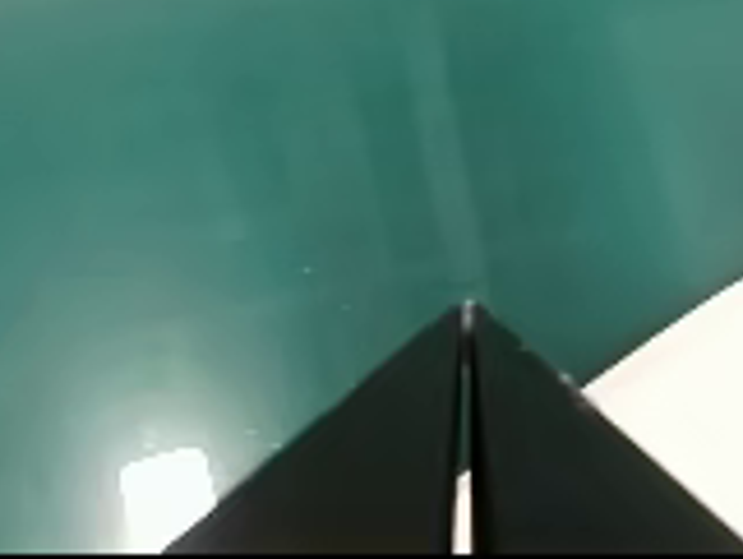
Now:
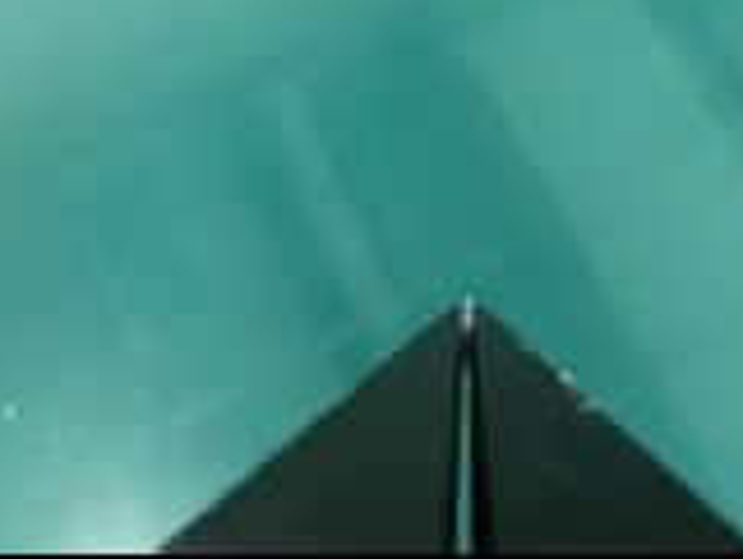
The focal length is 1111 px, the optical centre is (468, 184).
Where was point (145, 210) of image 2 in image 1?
[465, 119]
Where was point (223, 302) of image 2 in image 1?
[526, 224]
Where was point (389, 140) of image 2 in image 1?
[709, 105]
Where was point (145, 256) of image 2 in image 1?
[458, 163]
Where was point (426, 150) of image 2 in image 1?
out of view
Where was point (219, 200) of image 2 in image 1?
[536, 126]
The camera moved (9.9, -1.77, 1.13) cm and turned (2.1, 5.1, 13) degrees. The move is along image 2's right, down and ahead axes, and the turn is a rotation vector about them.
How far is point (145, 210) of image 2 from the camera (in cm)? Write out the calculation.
In image 1: (465, 119)
Lens distortion: small
Corrected for the turn = (465, 119) rotated by (-2.1, -5.1, -13) degrees = (357, 173)
Disparity in x = 357 - 145 = 212 px
Pixels from centre = 357 - 468 = -111 px
Depth = (focal length * move right - pixels from centre * move ahead) / disparity = (1111 * 9.9 - (-111) * 1.13) / 212 = (10998.9 - (-125.43)) / 212 = 11124.33 / 212 = 52.5 cm
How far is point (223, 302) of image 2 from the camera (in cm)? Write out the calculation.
In image 1: (526, 224)
Lens distortion: small
Corrected for the turn = (526, 224) rotated by (-2.1, -5.1, -13) degrees = (440, 262)
Disparity in x = 440 - 223 = 217 px
Pixels from centre = 440 - 468 = -28 px
Depth = (focal length * move right - pixels from centre * move ahead) / disparity = (1111 * 9.9 - (-28) * 1.13) / 217 = (10998.9 - (-31.64)) / 217 = 11030.54 / 217 = 50.8 cm
